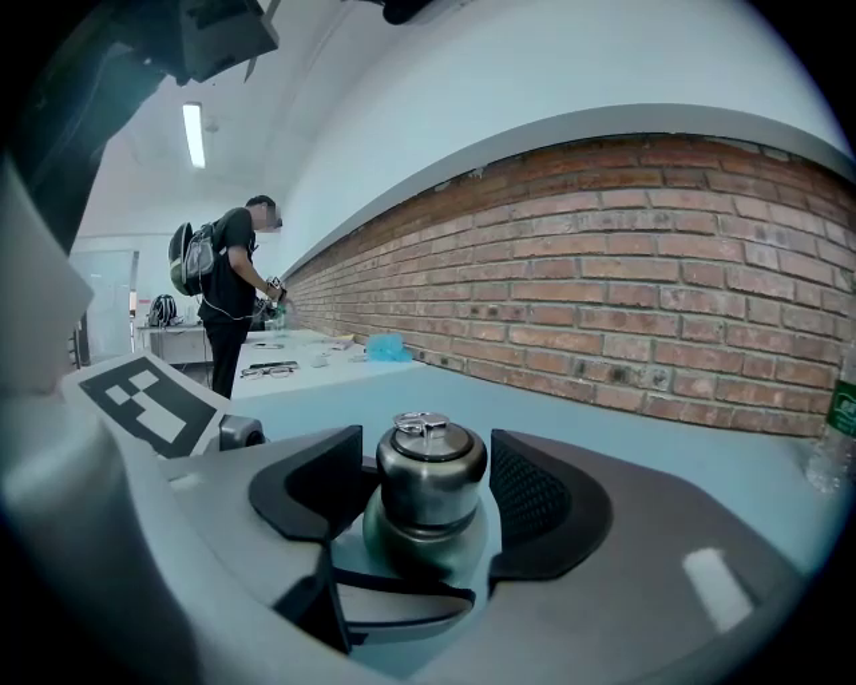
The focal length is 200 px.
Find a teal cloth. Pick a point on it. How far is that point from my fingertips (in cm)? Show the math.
Where the fingertips would meet: pixel (412, 432), depth ≈ 10.7 cm
Teal cloth: pixel (389, 349), depth ≈ 72.6 cm
Ahead = object depth − fingertip depth = 72.6 − 10.7 = 61.9 cm
Right of the fingertips ≈ -12.1 cm
Down from the fingertips ≈ -0.8 cm
Distance = √(ahead² + right² + down²) = √(61.9² + (-12.1)² + (-0.8)²) = 63.1 cm
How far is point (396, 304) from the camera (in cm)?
84.3
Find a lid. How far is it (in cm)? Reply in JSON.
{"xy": [431, 467], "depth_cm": 6.9}
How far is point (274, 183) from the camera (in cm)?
239.3
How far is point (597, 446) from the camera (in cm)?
25.1
